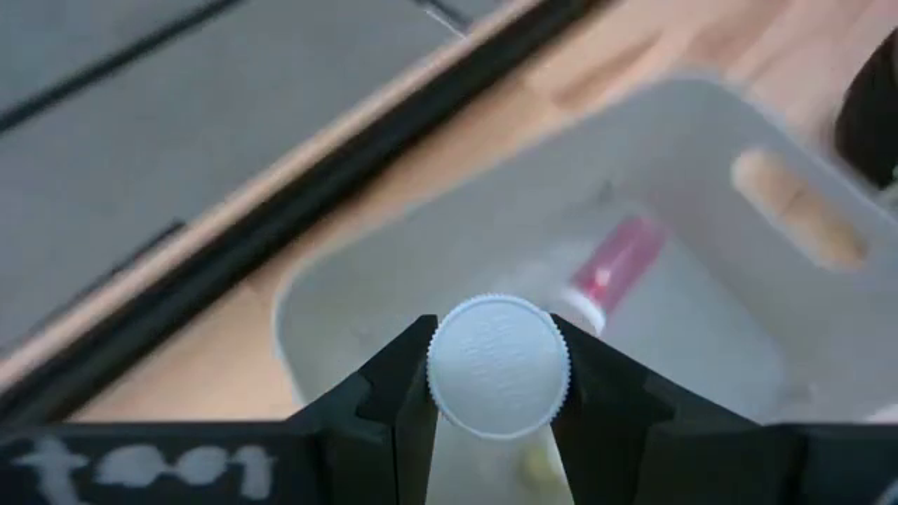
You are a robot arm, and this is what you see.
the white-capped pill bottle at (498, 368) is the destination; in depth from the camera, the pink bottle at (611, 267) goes closer
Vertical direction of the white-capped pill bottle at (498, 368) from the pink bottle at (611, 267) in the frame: down
